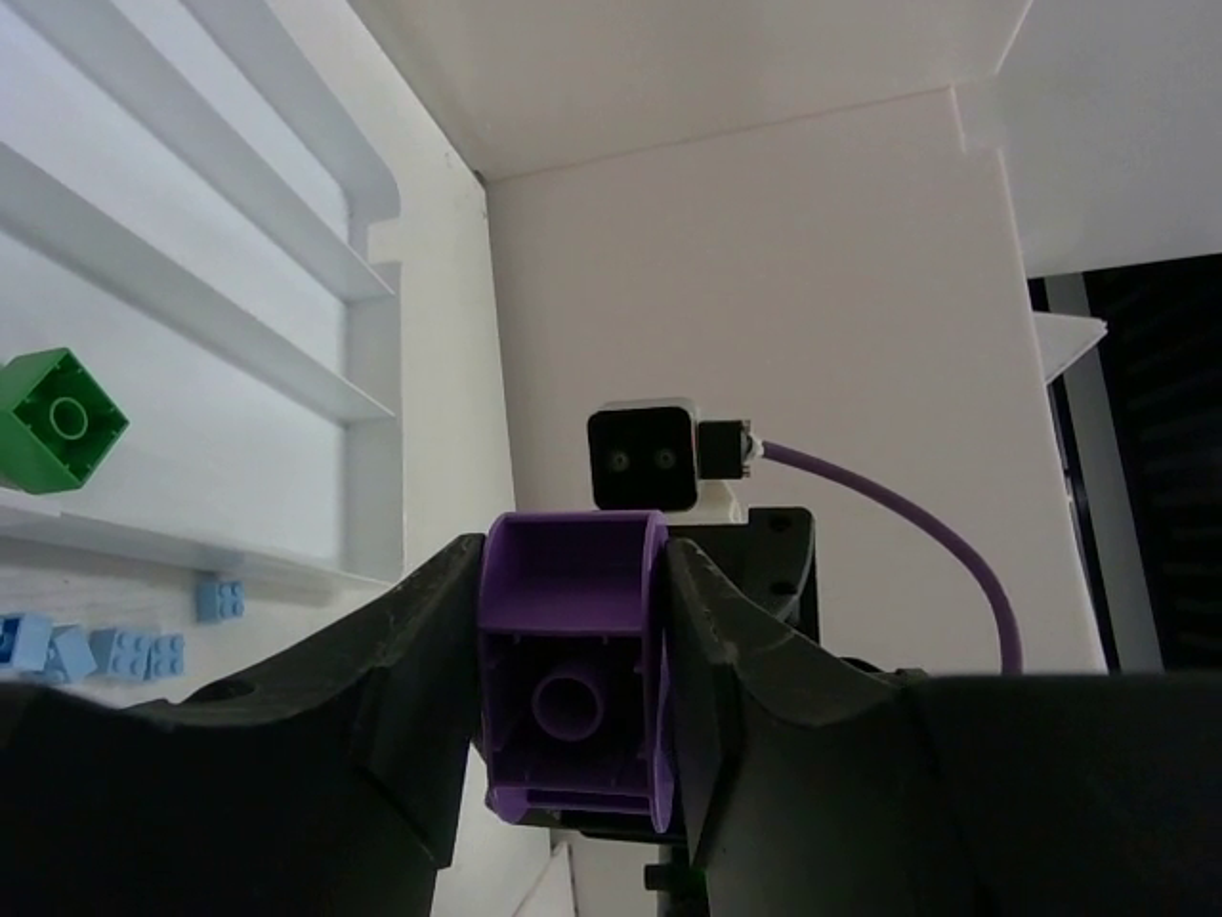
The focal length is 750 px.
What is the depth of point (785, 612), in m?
0.22
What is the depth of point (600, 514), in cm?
14.3
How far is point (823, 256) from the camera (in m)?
0.78
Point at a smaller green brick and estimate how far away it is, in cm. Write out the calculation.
Location: (62, 425)
Endpoints: (63, 348), (63, 490)
Size in the image = 490 - 348 = 142 px
True size: about 4.3 cm
Depth = focal length * true size / size in the image = 750 * 4.3 / 142 = 22.7 cm
